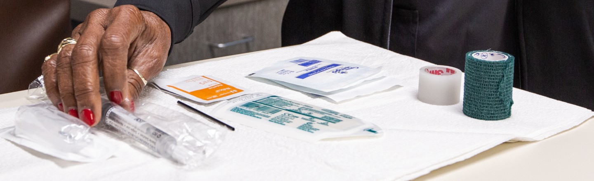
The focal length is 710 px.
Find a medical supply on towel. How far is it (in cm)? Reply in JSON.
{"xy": [293, 117], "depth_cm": 71.7}
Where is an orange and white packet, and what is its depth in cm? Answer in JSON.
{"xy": [201, 89], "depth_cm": 81.3}
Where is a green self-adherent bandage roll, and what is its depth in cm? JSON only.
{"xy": [488, 85], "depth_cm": 69.8}
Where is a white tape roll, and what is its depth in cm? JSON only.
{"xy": [439, 85], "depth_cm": 75.3}
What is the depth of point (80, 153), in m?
0.642
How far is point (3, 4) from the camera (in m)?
1.018
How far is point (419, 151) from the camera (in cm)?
64.5
